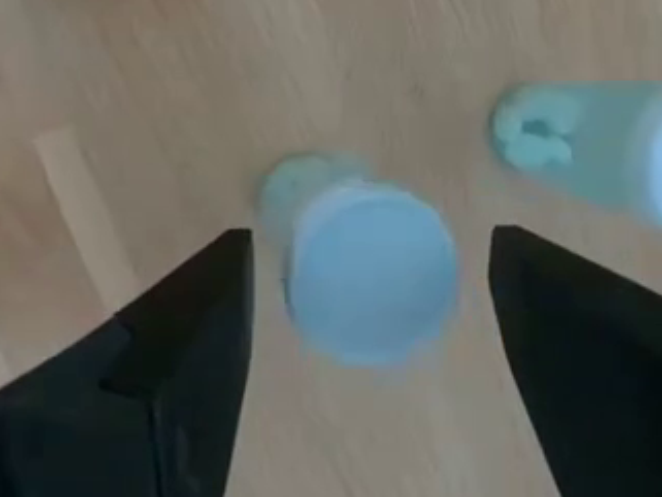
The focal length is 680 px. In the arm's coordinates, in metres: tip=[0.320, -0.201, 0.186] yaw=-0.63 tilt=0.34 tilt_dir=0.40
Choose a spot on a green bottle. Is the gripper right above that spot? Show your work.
Green bottle: pixel (366, 269)
Spot straight below the gripper: (372, 268)
Error right in the image ~ -0.003 m
Error up in the image ~ 0.003 m
Image right, in the arm's axes = (cos(yaw), sin(yaw)) = (cos(-0.63), sin(-0.63)) = (0.808, -0.589)
Image up, in the arm's axes = (-sin(yaw), cos(yaw)) = (0.589, 0.808)
Move = error right * image right + error up * image up = -0.003 * (0.808, -0.589) + 0.003 * (0.589, 0.808) = (-0.001, 0.004) m
New position = tip + move = (0.320, -0.201) + (-0.001, 0.004) = (0.319, -0.197) m
Length of the move = sqrt((-0.001)**2 + 0.004**2) = 0.004 m
Lined up (within 0.02 m)? 0.004 < 0.02, so yes
